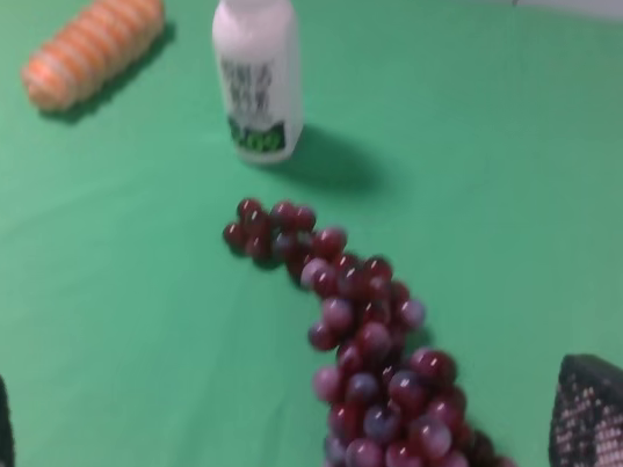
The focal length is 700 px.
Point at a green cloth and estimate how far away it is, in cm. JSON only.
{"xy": [55, 256], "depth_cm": 48.7}
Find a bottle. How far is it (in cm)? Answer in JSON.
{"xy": [255, 27], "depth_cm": 42.6}
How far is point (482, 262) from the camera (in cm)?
45.3
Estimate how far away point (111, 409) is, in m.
0.41
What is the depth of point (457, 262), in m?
0.46
